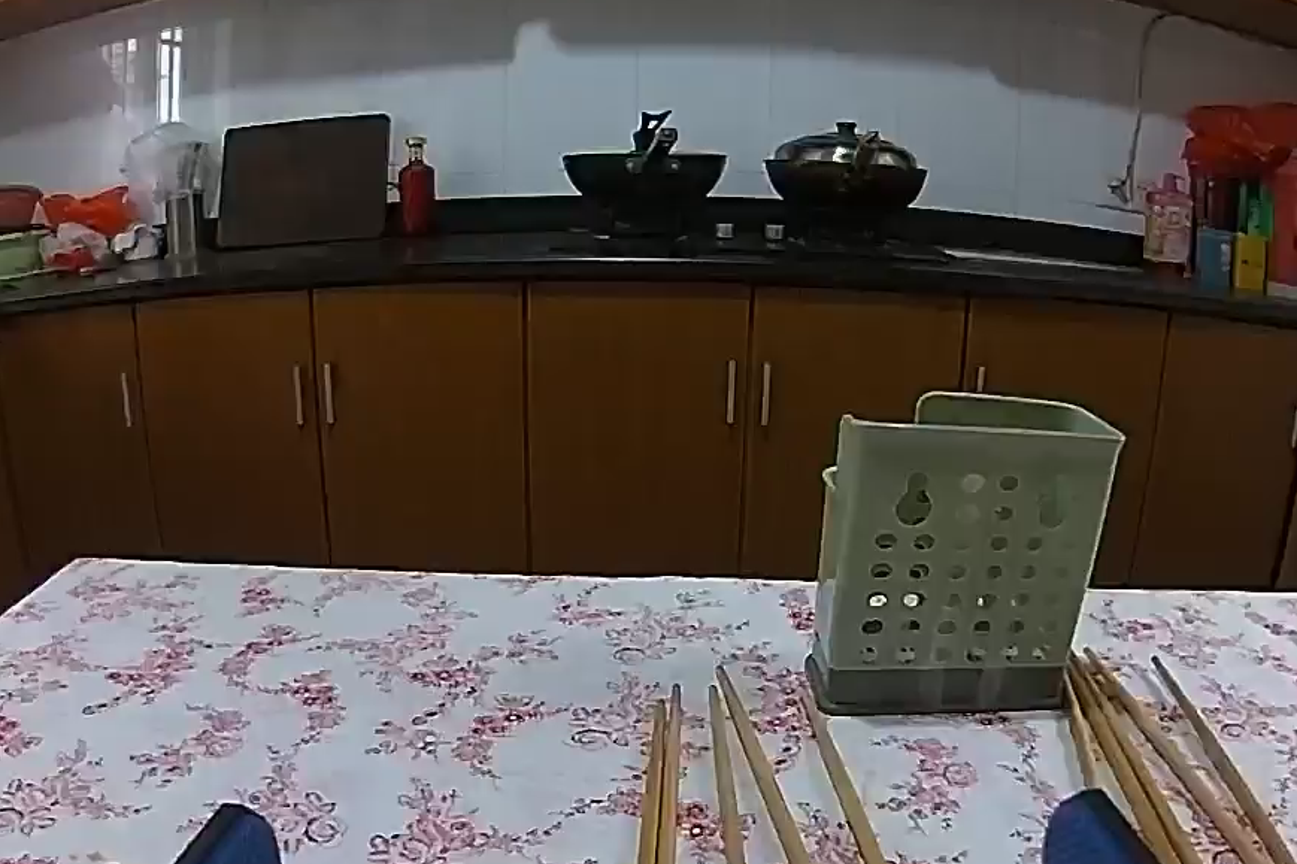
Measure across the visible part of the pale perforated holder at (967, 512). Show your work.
Actual size ≈ 15.5 cm
Opposite edges: (950, 709), (980, 396)
Size in the image = sqrt((980 - 950)^2 + (709 - 396)^2) = 314 px
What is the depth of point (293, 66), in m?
1.832
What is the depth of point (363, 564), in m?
1.659
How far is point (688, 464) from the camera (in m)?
1.595
